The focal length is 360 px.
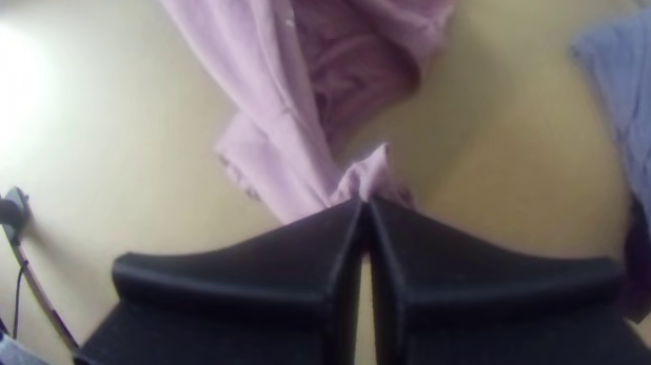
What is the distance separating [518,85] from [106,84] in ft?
1.320

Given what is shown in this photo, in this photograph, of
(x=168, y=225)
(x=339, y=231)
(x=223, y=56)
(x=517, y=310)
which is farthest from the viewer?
(x=168, y=225)

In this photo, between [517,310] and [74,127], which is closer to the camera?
[517,310]

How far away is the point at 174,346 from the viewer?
0.039 metres

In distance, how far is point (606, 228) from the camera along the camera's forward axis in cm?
27.9

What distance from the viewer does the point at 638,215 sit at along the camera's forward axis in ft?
0.875

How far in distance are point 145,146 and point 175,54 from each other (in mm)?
91

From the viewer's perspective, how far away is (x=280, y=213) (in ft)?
0.860

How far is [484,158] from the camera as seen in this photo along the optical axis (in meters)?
0.290

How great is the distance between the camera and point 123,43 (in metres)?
0.308

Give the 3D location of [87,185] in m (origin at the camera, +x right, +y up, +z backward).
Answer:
(-0.227, -0.015, -0.293)

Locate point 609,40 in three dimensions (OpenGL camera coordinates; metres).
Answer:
(0.294, 0.135, -0.268)

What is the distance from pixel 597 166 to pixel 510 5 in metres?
0.193

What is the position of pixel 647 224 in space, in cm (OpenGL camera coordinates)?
(30.6, -6.1, -24.9)

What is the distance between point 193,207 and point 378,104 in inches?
7.04

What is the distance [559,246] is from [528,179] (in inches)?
2.88

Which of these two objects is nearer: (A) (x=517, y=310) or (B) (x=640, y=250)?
(A) (x=517, y=310)

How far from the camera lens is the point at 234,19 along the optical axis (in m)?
0.229

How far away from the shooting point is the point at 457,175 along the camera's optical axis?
289 millimetres

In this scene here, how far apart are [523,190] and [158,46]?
36.5 cm

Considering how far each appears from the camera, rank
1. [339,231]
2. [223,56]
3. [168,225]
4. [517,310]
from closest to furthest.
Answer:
[517,310] → [339,231] → [223,56] → [168,225]

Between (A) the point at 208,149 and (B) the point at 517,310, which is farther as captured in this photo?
(A) the point at 208,149

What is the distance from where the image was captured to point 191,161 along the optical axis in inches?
11.60
